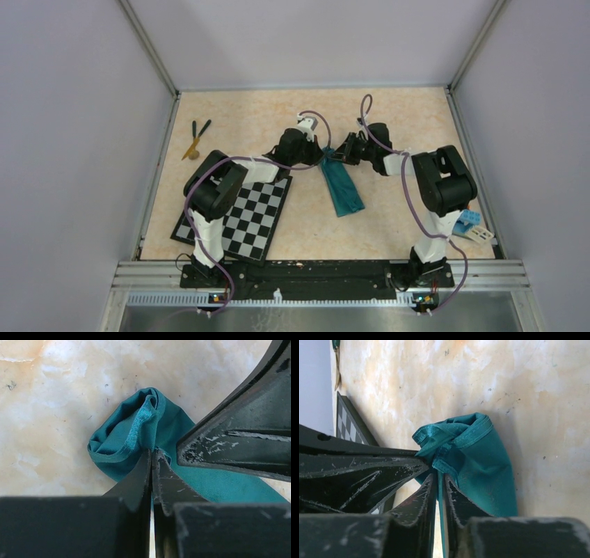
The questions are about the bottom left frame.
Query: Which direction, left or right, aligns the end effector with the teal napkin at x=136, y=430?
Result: left
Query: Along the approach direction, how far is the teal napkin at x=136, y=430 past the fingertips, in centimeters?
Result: 0.8
